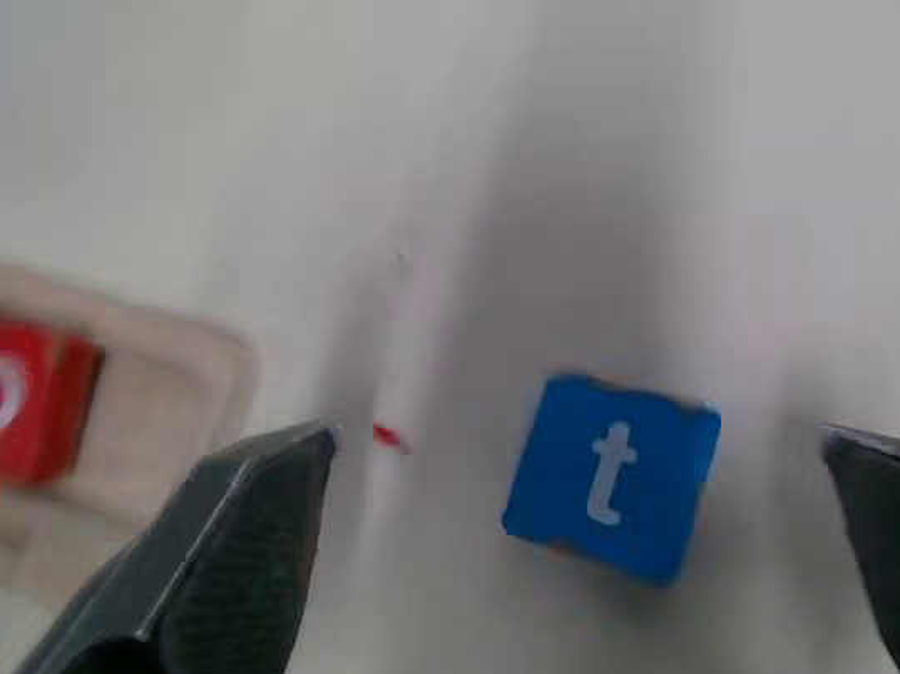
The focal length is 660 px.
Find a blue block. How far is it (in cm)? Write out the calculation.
Position in the image: (618, 459)
Opposite edges: (524, 450), (696, 499)
Apparent size = √((696 - 524)² + (499 - 450)²) = 179 px
Actual size ≈ 3.1 cm
Distance from the camera = focal length × actual size / apparent size = 660 × 3.1 / 179 = 11.4 cm
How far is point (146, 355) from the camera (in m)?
0.15
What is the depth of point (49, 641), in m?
0.06
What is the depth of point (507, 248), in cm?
14.5
